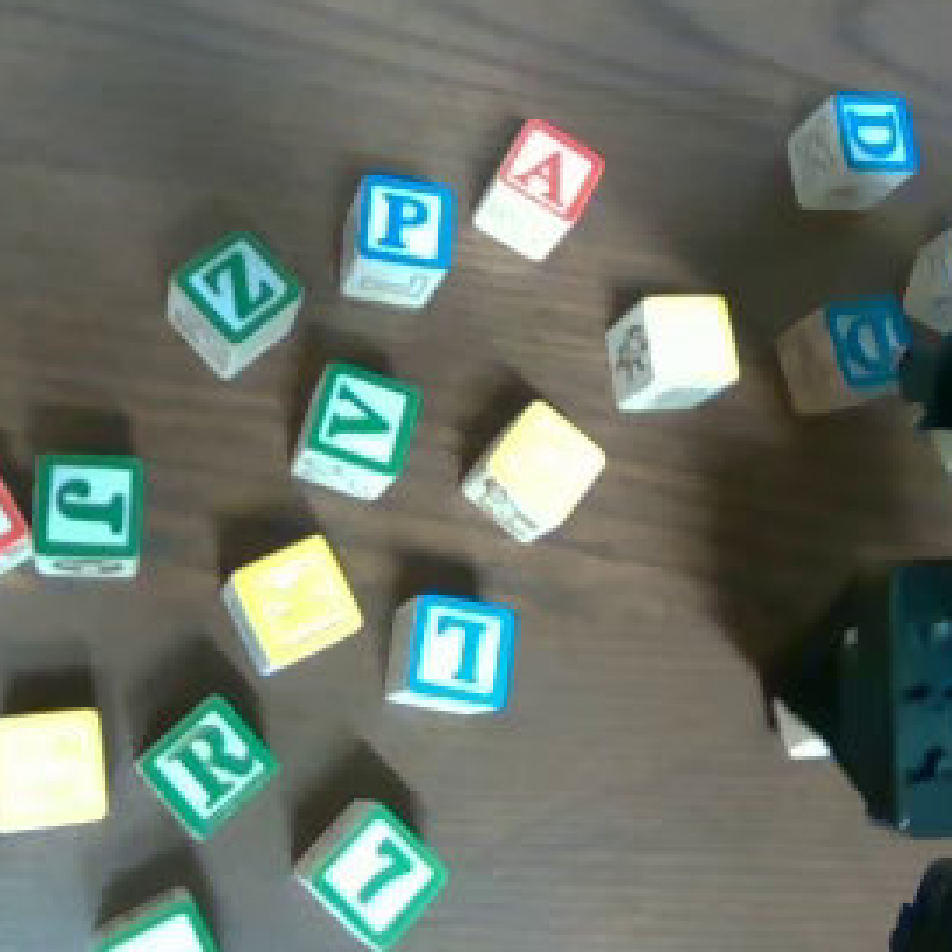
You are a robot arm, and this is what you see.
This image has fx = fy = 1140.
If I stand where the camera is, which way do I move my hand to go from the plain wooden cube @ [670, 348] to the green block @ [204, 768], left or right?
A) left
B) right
A

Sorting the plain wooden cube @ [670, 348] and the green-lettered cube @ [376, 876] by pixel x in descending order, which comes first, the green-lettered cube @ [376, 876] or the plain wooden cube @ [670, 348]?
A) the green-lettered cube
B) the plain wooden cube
B

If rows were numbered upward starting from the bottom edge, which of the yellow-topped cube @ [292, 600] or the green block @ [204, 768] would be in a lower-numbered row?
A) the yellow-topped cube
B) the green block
B

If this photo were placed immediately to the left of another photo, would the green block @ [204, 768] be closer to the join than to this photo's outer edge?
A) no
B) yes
A

